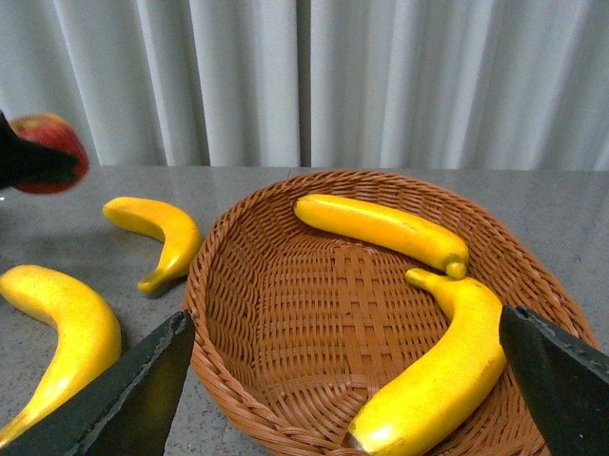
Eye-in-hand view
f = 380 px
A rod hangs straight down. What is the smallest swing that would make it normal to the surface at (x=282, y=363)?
2 degrees
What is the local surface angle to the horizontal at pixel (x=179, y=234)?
9 degrees
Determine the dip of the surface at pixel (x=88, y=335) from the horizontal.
11 degrees
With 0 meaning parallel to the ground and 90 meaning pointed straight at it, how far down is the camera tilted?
30 degrees
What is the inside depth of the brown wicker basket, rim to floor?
0.057 m
